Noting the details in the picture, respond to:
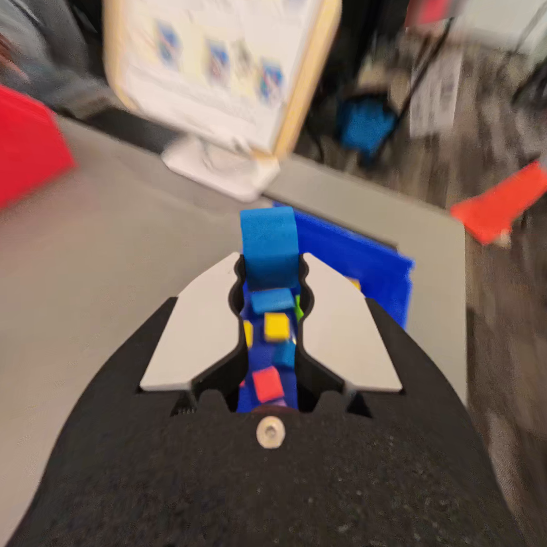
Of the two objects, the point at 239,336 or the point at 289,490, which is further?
the point at 239,336

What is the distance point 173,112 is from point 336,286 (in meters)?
0.427

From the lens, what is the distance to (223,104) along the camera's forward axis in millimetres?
352

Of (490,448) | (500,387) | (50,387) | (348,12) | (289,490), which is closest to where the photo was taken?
(289,490)

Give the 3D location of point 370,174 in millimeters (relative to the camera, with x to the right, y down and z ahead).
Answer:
(729, -746, 1724)

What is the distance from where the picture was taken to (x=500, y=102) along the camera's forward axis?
2.756 meters

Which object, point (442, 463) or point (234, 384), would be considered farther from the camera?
point (234, 384)

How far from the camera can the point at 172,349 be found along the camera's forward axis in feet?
0.234

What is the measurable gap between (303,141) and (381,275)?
1.826 meters

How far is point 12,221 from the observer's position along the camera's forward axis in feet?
1.269

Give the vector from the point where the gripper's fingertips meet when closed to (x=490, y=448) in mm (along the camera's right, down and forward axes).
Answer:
(847, 694, 752)

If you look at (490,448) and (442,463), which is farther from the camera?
(490,448)

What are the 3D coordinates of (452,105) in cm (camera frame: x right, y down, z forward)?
(129.9, -121.6, 166.5)

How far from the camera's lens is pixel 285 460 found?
45mm

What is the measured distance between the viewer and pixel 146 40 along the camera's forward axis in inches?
13.89

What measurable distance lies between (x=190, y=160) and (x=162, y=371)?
555 millimetres

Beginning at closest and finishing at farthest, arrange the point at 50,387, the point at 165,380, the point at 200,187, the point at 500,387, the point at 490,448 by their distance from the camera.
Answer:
the point at 165,380
the point at 50,387
the point at 200,187
the point at 490,448
the point at 500,387

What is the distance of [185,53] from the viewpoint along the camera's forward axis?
343mm

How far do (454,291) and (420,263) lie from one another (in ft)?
0.239

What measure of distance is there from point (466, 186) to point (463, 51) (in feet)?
12.879

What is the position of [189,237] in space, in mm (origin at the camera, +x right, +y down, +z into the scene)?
(-151, -64, 413)

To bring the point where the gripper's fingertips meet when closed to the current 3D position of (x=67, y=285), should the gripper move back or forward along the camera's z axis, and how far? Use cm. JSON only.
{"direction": "forward", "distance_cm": 19.8}

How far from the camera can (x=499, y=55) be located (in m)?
3.860

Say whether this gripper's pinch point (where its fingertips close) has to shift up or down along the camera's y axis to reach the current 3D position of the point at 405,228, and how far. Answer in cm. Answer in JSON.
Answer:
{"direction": "up", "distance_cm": 8.7}

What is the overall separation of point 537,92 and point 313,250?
4.786m

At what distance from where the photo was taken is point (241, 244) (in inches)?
16.54

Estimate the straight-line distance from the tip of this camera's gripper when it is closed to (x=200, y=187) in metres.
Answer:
0.411
